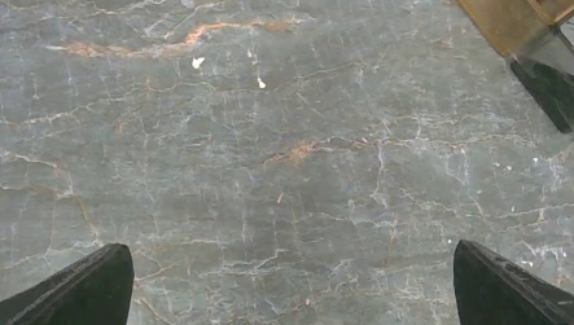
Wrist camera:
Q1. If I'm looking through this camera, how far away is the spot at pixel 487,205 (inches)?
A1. The camera is 17 inches from the spot at pixel 487,205.

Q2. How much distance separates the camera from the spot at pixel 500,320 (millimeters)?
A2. Looks like 112 millimeters.

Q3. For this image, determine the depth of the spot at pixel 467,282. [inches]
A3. The camera is 5 inches from the spot at pixel 467,282.

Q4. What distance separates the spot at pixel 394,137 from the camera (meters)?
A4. Close to 0.42 meters.

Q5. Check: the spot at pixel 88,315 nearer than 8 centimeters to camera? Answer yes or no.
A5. No

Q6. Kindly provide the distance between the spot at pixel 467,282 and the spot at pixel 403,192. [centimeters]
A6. I get 28 centimeters.

